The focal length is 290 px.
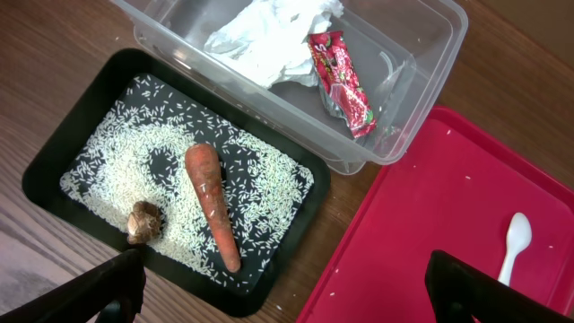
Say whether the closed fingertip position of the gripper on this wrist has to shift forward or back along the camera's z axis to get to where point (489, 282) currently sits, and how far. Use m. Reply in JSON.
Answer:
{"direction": "back", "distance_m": 0.025}

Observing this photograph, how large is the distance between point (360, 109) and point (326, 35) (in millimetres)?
101

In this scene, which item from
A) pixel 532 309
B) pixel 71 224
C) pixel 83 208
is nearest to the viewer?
pixel 532 309

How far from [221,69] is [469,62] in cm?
34.8

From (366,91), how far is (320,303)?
0.266 meters

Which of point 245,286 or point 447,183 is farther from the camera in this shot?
point 447,183

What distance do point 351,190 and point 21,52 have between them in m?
0.416

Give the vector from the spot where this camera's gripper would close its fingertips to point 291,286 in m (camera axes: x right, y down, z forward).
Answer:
(0.006, 0.112, 0.245)

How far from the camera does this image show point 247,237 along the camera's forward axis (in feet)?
1.103

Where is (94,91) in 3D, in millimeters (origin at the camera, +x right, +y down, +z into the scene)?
(-202, -75, 302)

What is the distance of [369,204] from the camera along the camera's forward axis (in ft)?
1.177

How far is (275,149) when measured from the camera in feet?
1.156

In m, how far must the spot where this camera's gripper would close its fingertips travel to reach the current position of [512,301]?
0.060

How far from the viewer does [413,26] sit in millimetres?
333

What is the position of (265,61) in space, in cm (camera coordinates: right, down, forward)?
(-2.5, -11.6, 33.4)

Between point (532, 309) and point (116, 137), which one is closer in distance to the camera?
point (532, 309)

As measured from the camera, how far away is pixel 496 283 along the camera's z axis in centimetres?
7.0

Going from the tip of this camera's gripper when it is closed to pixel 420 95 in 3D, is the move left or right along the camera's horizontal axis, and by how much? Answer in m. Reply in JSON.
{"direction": "right", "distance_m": 0.133}

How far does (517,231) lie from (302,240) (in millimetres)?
280

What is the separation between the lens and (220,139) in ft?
1.131

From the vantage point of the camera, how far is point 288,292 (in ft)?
1.112

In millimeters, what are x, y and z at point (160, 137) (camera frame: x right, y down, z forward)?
(-147, -28, 336)

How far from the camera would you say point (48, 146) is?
0.938 feet

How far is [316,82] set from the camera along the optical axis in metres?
0.354

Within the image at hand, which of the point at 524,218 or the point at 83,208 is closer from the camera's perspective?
the point at 83,208

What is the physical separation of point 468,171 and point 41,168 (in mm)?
494

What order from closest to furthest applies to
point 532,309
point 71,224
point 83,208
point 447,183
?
point 532,309 → point 71,224 → point 83,208 → point 447,183
